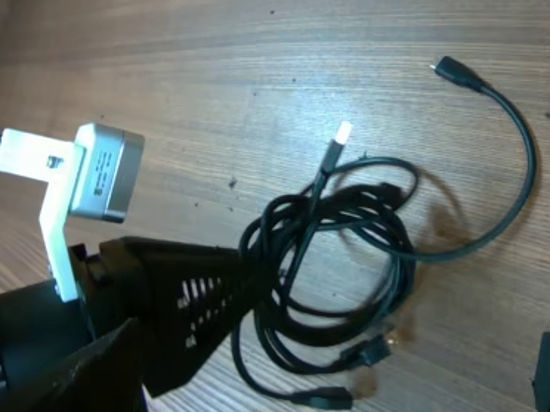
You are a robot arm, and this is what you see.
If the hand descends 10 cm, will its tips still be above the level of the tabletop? yes
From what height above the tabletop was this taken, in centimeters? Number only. 33.1
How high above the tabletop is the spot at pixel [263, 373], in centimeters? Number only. 0.0
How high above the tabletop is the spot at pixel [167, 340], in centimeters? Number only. 16.9
